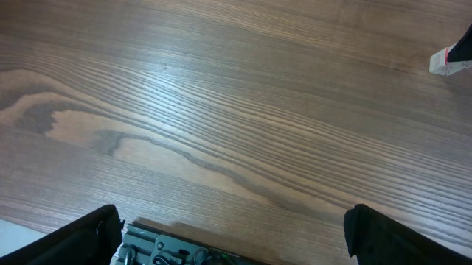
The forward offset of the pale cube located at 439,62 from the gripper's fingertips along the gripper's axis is 0.304 metres.
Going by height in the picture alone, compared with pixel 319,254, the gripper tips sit higher.
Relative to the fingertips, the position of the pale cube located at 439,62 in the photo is higher.
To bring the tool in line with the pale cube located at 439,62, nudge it right.
